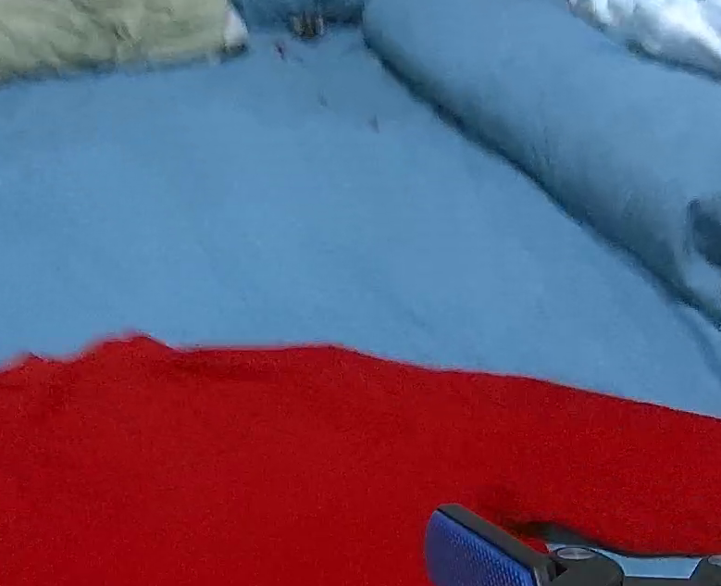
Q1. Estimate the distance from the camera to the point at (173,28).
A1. 1073 millimetres

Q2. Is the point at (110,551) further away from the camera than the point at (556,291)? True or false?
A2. false

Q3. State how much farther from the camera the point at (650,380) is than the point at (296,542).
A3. 147 millimetres

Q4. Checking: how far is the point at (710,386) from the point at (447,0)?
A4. 684 millimetres

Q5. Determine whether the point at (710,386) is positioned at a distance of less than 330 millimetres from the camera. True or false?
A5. false

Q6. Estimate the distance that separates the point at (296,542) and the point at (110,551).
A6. 96 millimetres

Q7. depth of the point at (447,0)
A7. 938 millimetres

